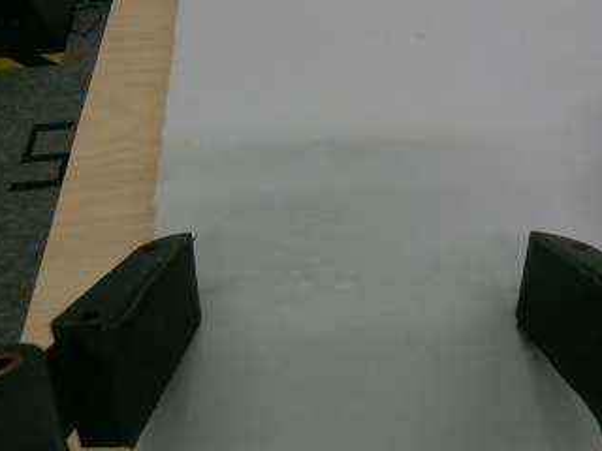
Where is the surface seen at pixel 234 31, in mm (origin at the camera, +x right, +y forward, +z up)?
(-26, 162, 77)

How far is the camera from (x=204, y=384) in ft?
0.285

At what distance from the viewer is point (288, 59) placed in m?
0.151

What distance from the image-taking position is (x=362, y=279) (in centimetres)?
10.7

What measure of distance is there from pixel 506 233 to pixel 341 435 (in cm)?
6.9

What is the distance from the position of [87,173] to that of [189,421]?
106mm

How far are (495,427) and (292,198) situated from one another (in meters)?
0.078

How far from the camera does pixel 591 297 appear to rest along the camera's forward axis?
66mm

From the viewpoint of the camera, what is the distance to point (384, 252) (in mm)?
111

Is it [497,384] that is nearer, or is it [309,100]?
[497,384]

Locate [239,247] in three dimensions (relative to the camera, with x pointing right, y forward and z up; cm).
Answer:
(-1.7, 11.5, -0.6)

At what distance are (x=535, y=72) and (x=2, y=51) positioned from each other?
4.620 feet

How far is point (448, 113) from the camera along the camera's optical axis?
0.437 feet

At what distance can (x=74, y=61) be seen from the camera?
1.157m

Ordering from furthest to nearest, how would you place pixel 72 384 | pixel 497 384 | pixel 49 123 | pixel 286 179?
pixel 49 123, pixel 286 179, pixel 497 384, pixel 72 384

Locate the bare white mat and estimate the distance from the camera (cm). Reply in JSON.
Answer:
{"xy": [380, 141], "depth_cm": 12.9}

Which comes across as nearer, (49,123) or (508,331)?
(508,331)

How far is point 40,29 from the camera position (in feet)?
3.804
